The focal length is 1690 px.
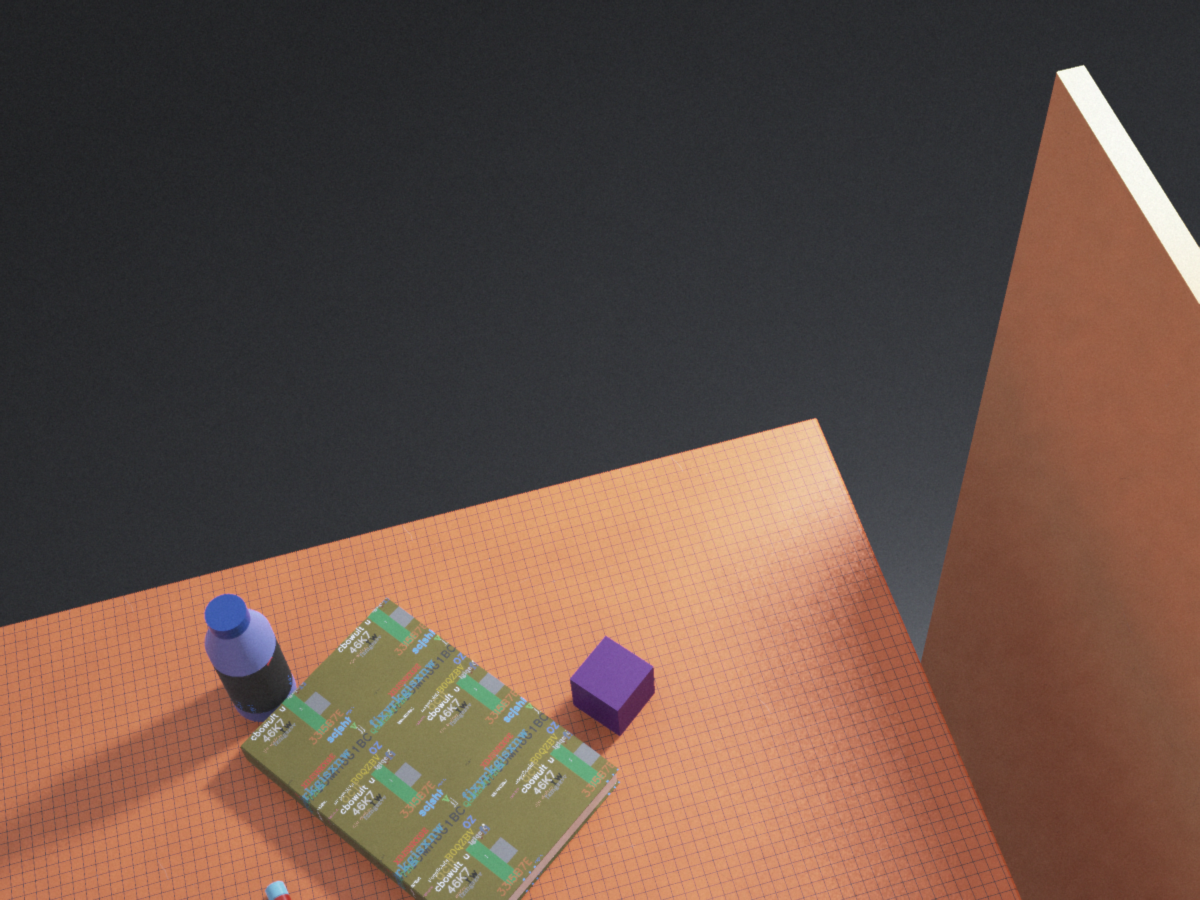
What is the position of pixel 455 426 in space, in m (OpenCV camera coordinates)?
(-0.194, -0.032, 2.266)

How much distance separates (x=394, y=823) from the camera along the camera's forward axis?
121.4 cm

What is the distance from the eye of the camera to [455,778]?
1231 mm

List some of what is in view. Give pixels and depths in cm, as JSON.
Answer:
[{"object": "bottle", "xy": [247, 657], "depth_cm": 121.5}, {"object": "cube", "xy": [612, 685], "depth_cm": 124.4}]

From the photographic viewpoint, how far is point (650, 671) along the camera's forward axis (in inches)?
49.24

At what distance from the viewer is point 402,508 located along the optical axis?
7.207ft

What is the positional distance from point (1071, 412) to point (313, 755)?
0.629 meters

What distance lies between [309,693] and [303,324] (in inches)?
46.31

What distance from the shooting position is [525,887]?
1.203m

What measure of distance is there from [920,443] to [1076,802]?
30.39 inches

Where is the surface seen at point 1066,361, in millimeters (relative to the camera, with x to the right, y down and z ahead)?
(354, -67, 1281)

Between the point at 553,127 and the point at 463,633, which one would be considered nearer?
the point at 463,633

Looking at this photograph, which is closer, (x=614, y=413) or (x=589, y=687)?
(x=589, y=687)

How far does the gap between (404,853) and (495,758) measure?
0.095m

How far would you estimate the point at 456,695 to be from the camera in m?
1.268

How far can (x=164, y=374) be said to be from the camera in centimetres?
234.1

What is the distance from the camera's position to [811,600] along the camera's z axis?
1.326 m

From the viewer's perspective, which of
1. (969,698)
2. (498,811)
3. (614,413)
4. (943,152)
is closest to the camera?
(498,811)
